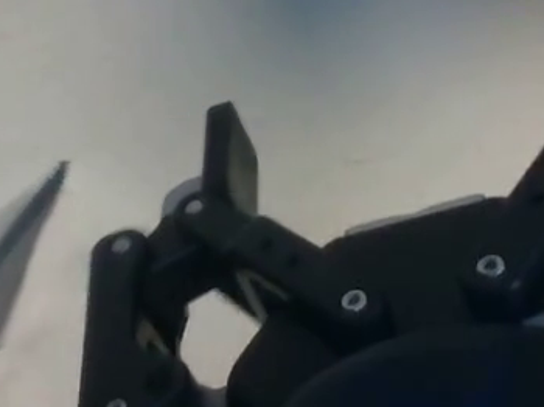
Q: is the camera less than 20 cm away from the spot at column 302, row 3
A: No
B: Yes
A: A
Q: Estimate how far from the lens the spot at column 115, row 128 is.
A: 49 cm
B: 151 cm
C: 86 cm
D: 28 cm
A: A
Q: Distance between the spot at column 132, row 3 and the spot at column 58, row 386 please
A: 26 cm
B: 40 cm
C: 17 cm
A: A
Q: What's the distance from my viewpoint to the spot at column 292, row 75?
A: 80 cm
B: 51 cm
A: B
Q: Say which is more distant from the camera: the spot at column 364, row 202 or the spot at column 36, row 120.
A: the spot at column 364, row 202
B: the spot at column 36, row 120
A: A
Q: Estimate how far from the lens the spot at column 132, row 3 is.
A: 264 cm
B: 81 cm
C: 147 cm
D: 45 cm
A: D
